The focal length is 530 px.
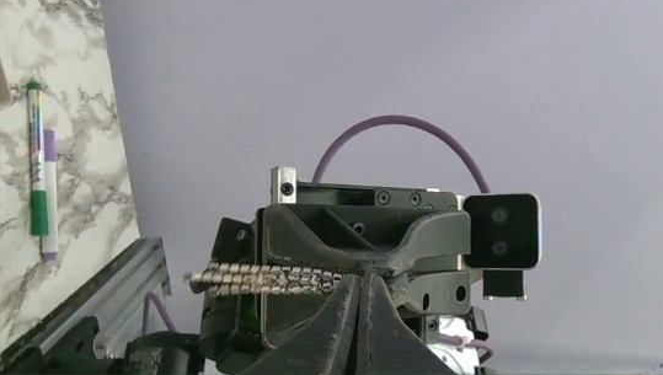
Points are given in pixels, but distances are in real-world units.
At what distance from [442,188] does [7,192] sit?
51.5cm

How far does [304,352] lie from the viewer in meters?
0.089

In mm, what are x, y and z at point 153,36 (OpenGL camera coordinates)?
(-228, 195, -727)

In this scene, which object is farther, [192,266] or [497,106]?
[192,266]

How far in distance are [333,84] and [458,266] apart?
1.668 ft

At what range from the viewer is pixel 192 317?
82.8 cm

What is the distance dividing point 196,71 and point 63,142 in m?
0.215

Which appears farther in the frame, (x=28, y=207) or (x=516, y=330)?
(x=516, y=330)

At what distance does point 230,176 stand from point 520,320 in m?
0.490

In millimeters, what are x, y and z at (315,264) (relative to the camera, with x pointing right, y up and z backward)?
(-5, -27, -185)

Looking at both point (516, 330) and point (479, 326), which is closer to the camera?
point (479, 326)

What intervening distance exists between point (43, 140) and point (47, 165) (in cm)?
2.3

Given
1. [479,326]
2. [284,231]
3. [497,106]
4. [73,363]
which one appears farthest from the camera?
[497,106]

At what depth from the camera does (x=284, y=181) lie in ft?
0.776

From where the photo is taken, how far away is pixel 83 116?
0.621 meters

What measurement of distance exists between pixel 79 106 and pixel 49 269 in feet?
0.612

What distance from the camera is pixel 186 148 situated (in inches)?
30.08

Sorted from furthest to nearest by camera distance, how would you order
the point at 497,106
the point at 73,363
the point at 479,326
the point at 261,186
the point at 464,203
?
the point at 261,186 > the point at 497,106 > the point at 73,363 > the point at 479,326 > the point at 464,203

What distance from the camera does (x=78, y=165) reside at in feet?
1.969

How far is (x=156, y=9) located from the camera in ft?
2.357

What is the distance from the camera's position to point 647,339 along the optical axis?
79.2 centimetres

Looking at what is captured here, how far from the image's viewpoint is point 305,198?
0.253 meters

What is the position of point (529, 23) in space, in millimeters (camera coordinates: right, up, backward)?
(261, 215, -688)
